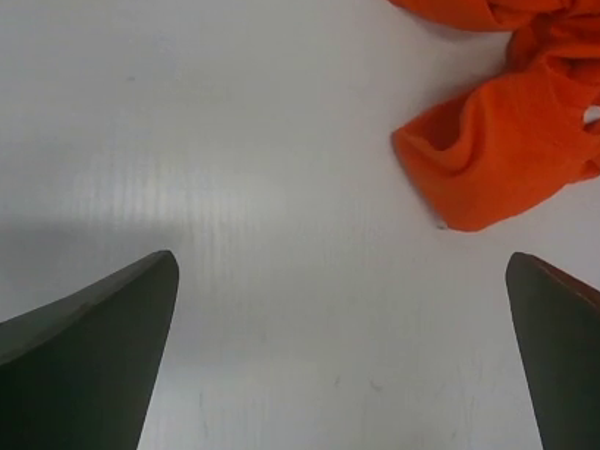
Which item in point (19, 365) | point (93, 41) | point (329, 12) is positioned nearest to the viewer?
point (19, 365)

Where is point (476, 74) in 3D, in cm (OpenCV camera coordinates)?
(12.3, -10.6, 38.9)

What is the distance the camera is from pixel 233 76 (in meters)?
0.320

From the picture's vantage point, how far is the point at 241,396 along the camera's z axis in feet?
1.070

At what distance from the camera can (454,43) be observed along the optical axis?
382 millimetres

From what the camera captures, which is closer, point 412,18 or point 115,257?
point 115,257

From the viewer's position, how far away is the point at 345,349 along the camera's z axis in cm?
35.2

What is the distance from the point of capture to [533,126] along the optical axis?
36.3 centimetres

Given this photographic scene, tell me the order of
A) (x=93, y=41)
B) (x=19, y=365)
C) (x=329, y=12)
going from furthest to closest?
(x=329, y=12)
(x=93, y=41)
(x=19, y=365)

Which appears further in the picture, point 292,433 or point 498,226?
point 498,226

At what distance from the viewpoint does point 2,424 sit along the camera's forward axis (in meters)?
0.080

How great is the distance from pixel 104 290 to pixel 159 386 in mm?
207

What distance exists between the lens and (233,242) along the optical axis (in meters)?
0.322

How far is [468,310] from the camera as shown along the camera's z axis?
1.284 ft

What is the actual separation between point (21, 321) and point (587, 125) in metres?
0.424

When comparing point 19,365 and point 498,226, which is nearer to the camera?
point 19,365

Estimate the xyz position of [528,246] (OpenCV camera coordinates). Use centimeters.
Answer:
(17.0, 1.6, 41.4)

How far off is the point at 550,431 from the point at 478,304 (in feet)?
0.940

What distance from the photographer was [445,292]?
15.04 inches

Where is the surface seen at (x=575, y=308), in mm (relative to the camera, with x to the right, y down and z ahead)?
(52, 16, 104)

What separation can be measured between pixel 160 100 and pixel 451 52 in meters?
0.199

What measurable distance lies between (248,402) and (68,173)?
15.6 centimetres
